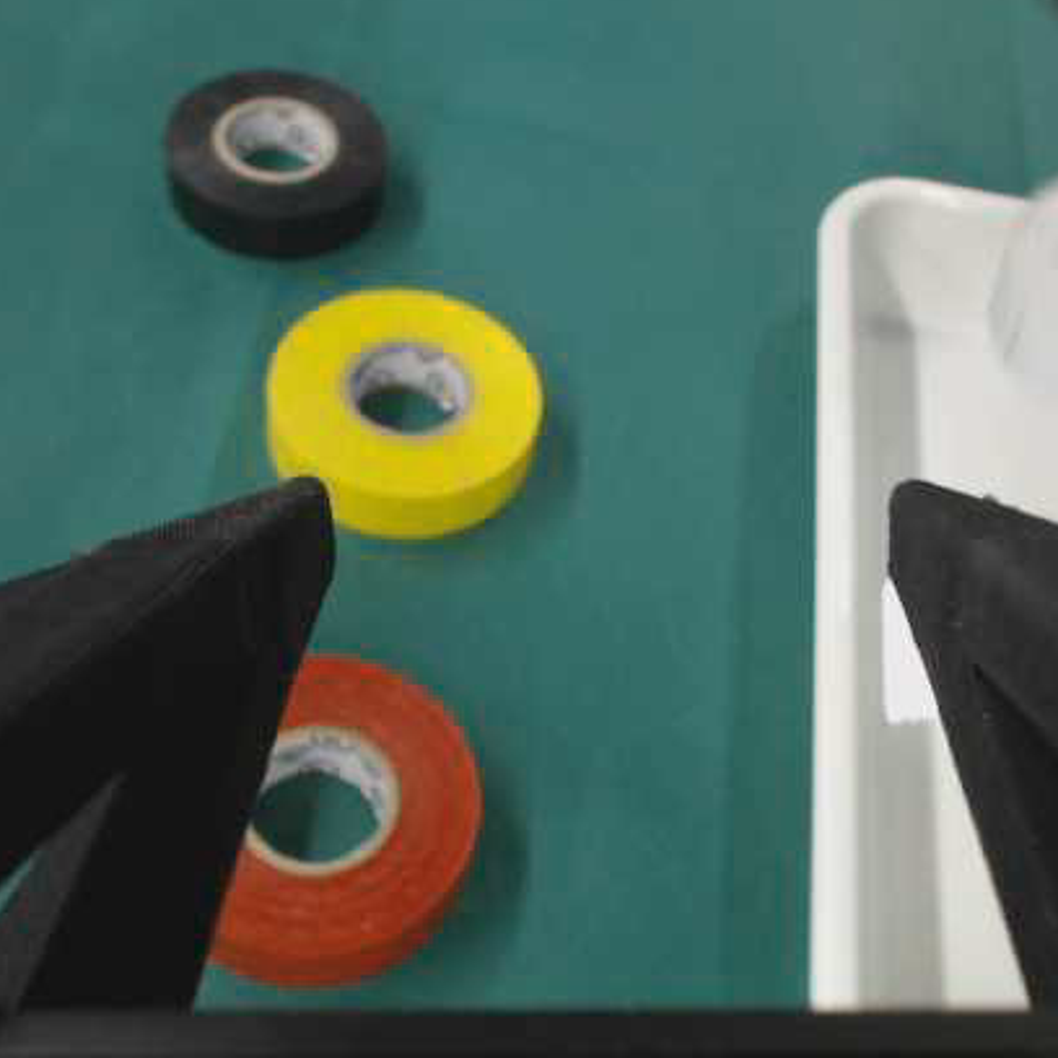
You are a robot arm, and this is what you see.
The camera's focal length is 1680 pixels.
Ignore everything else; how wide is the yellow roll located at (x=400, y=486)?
Best guess: 0.07 m.
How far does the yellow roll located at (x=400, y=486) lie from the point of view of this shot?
It's 0.44 m away.
